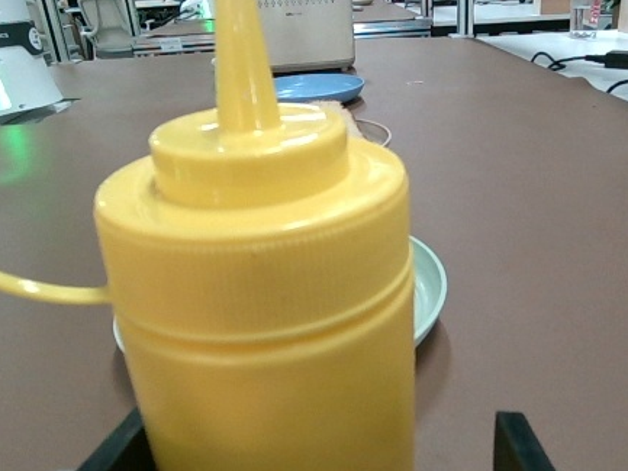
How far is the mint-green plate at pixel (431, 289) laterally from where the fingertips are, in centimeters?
Right by 4.9cm.
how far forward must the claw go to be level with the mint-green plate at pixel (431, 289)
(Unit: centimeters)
18.5cm.
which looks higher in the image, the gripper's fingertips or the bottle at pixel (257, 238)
The bottle at pixel (257, 238).
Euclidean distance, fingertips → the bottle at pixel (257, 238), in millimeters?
95mm.
